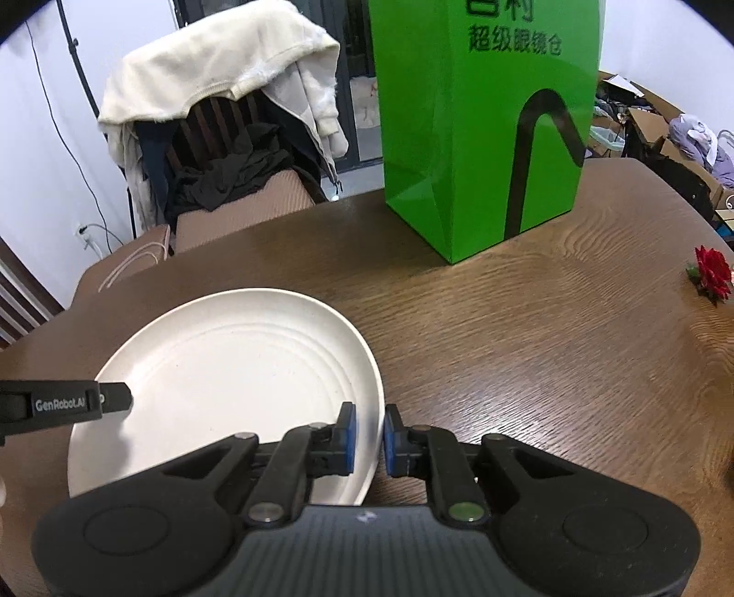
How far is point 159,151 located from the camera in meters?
0.72

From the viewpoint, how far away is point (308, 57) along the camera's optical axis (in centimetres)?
68.9

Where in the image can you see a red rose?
[714, 273]

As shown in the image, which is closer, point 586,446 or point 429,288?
point 586,446

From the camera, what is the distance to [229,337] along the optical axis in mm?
205

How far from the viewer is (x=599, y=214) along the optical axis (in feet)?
0.95

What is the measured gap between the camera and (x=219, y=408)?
0.589 feet

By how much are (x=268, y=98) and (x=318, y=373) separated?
2.992ft

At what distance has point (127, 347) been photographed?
184 mm

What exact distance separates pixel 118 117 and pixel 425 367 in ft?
3.11

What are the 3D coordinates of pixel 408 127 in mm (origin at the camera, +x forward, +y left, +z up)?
(213, -29, 146)

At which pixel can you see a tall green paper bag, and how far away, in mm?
(482, 138), 187 mm

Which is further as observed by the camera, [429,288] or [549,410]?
[429,288]

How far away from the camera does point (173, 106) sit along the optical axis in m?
0.65

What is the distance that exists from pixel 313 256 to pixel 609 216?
0.31m

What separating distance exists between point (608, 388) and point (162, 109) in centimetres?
103.5

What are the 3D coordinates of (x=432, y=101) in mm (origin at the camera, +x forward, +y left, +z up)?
(173, -40, 141)

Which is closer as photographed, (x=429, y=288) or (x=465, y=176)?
(x=465, y=176)

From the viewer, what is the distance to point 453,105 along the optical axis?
0.16m
